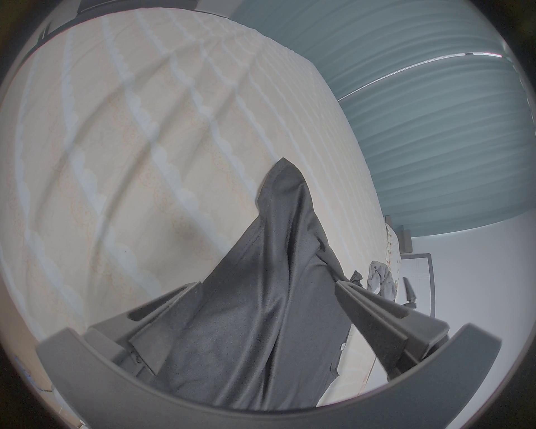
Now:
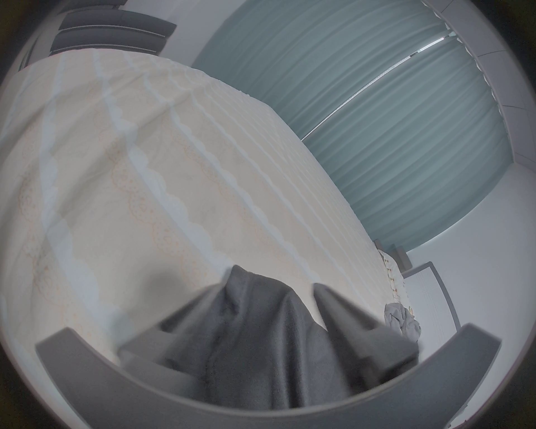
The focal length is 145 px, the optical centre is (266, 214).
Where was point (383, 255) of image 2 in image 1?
[389, 229]
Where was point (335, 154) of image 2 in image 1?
[368, 122]
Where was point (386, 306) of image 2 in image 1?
[373, 261]
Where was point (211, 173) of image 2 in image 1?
[273, 116]
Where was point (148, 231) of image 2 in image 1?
[251, 134]
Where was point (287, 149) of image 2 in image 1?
[321, 108]
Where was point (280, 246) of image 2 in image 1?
[304, 164]
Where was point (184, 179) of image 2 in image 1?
[263, 116]
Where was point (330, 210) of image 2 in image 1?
[345, 164]
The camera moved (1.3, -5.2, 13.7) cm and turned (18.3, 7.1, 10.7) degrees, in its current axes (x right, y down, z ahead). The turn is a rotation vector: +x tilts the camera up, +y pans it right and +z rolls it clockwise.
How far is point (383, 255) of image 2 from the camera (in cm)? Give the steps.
Same point in image 1: (389, 229)
Lens distortion: too large to triangulate
Depth ~ 103.2 cm
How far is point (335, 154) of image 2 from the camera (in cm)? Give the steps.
Same point in image 1: (368, 122)
Lens distortion: too large to triangulate
Depth ~ 115.1 cm
